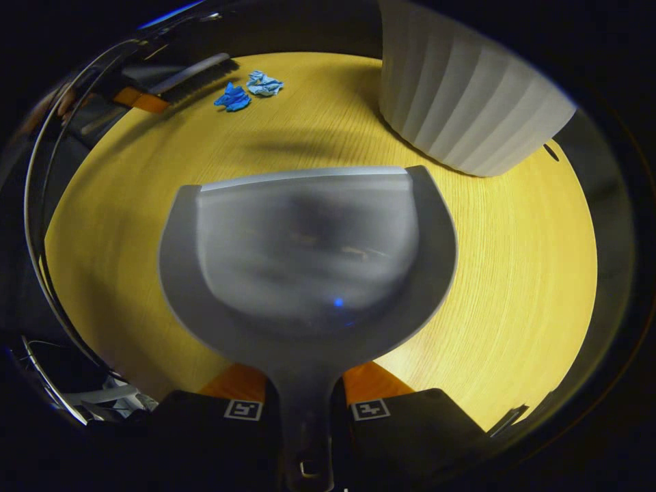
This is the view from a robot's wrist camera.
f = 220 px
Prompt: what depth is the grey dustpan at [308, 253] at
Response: 0.148 metres

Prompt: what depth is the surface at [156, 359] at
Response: 0.122 metres

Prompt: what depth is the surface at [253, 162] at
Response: 0.174 metres

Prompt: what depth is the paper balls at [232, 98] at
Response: 0.185 metres

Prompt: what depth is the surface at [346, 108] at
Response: 0.196 metres

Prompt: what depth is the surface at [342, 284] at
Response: 0.143 metres

